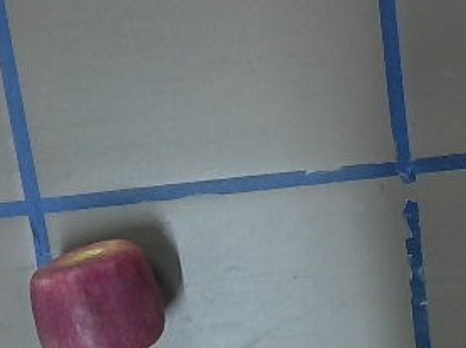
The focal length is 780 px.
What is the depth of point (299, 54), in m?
0.48
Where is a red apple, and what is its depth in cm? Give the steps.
Position in the image: (96, 298)
Edges: (35, 325), (157, 284)
Size in pixels = √((157 − 35)² + (325 − 284)²) = 129 px
Actual size ≈ 7.2 cm
Distance = focal length × actual size ÷ size in pixels = 780 × 7.2 ÷ 129 = 43.5 cm
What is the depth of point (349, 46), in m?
0.48
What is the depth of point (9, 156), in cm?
49.3
